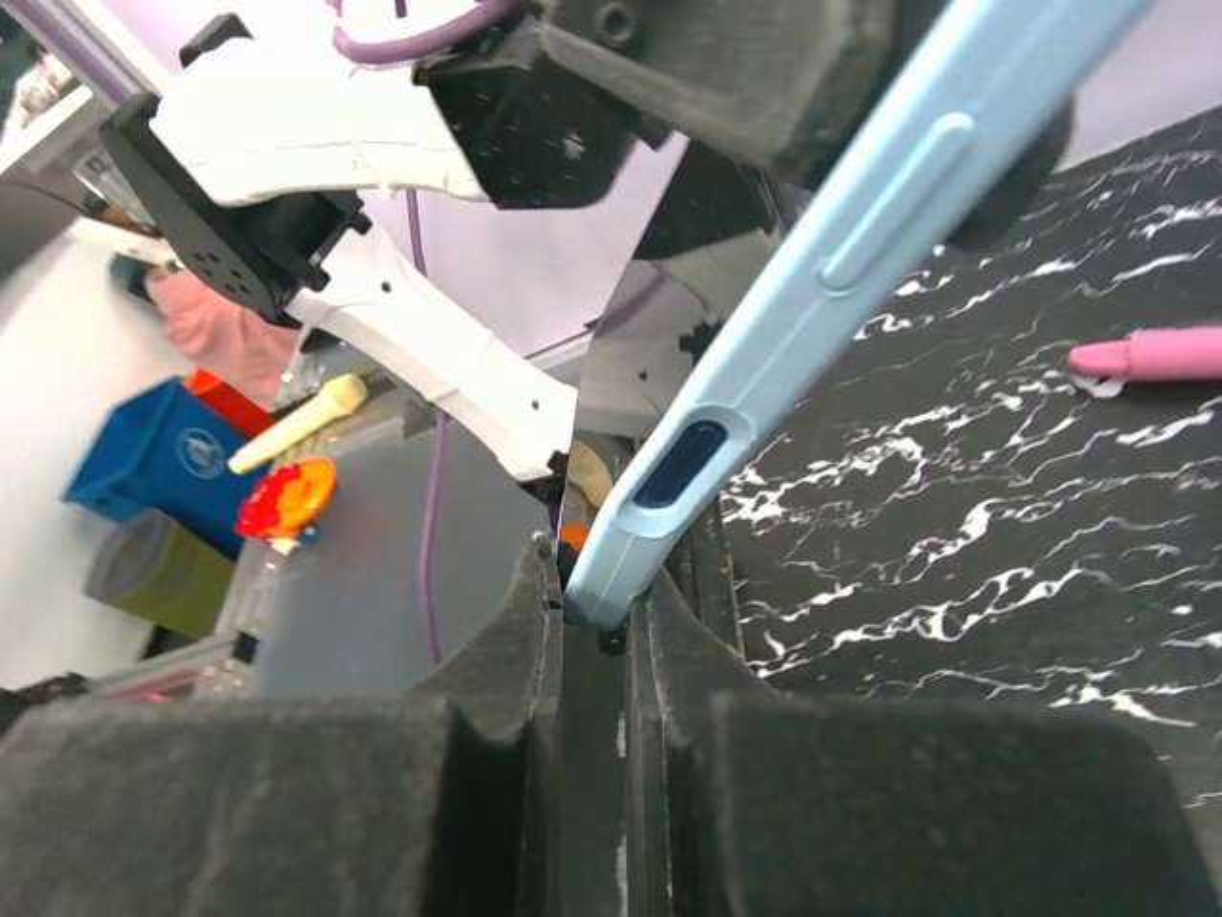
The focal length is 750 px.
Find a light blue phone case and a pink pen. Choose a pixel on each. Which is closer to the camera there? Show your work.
Light blue phone case: at (999, 65), depth: about 5.3 cm
Pink pen: at (1169, 354), depth: about 47.7 cm
Compare the depths: 5.3 < 47.7
Closer: light blue phone case
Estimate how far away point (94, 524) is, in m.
2.244
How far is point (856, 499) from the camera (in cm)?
55.6
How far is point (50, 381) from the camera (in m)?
2.247
